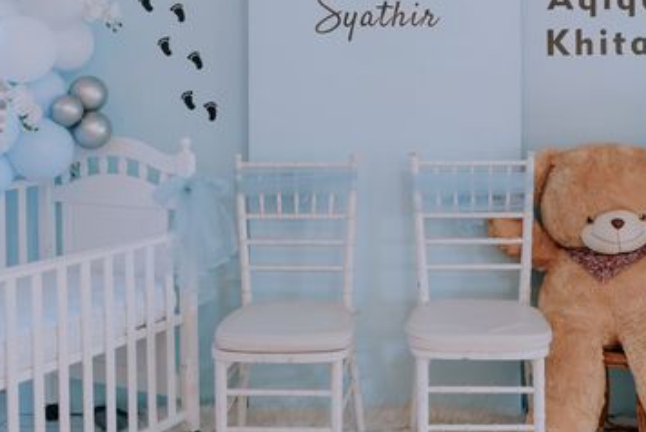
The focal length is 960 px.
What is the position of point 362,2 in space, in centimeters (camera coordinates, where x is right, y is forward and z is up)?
(12, 302, 68)

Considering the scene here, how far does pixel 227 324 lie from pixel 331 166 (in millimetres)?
608

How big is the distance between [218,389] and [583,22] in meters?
1.59

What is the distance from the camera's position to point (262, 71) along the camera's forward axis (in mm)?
3068

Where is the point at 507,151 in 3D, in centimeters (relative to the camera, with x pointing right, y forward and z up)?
(58, 300, 20)

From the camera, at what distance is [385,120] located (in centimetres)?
305

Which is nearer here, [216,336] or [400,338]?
[216,336]

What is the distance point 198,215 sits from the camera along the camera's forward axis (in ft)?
9.32

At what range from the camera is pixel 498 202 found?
9.77 feet

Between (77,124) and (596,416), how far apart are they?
175cm

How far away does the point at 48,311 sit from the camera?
8.52 ft

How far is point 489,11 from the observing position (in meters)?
2.96

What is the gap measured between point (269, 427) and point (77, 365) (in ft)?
2.67

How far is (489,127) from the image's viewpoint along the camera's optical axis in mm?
2994

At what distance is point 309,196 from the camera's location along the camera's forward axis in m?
3.09

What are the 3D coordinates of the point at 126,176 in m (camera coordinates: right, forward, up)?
(-0.60, 3.00, 0.12)

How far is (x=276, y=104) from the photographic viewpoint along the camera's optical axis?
308 centimetres

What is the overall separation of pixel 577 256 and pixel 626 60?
66 cm

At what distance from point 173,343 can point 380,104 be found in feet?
3.17
